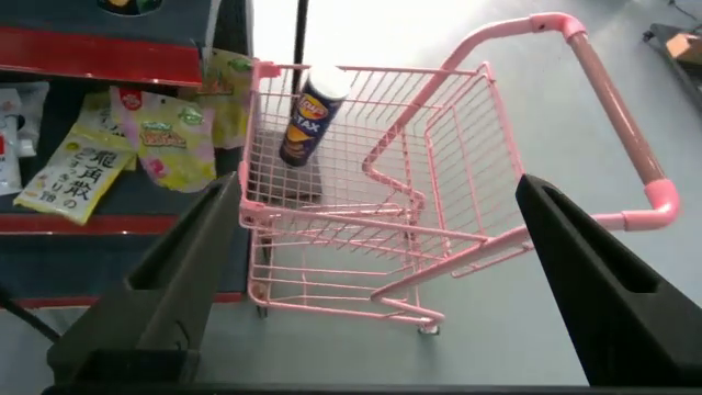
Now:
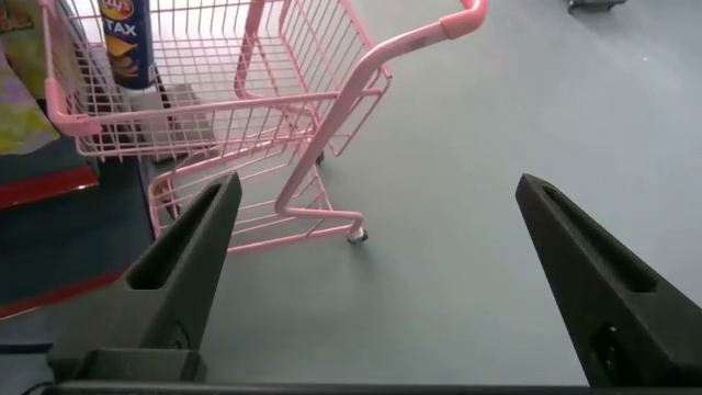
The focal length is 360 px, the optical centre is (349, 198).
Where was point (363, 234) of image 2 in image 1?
[436, 330]
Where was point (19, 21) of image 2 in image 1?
[224, 88]
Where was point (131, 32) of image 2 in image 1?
[314, 128]
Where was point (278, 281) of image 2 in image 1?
[340, 349]
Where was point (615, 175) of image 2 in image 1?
out of view
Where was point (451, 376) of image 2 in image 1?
out of view
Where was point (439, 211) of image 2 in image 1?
[519, 327]
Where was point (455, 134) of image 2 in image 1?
hidden
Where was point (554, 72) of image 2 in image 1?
[683, 209]
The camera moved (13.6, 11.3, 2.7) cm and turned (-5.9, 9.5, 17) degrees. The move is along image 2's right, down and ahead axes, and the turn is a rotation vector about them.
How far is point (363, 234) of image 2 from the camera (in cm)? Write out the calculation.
Same point in image 1: (436, 330)
Lens distortion: small
Without the rotation = (436, 330) rotated by (5.9, -9.5, -17) degrees = (401, 266)
Parallax in x = 401 - 363 = 38 px
Pixels from centre = 401 - 349 = 52 px
Depth = (focal length × move right - pixels from centre × move ahead) / parallax = (360 × 13.6 - 52 × 2.7) / 38 = (4896 - 140.4) / 38 = 4755.6 / 38 = 125.1 cm
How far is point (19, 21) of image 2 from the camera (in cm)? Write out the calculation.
Same point in image 1: (224, 88)
Lens distortion: small
Without the rotation = (224, 88) rotated by (5.9, -9.5, -17) degrees = (110, 92)
Parallax in x = 110 - 19 = 91 px
Pixels from centre = 110 - 349 = -239 px
Depth = (focal length × move right - pixels from centre × move ahead) / parallax = (360 × 13.6 - (-239) × 2.7) / 91 = (4896 - (-645.3)) / 91 = 5541.3 / 91 = 60.9 cm
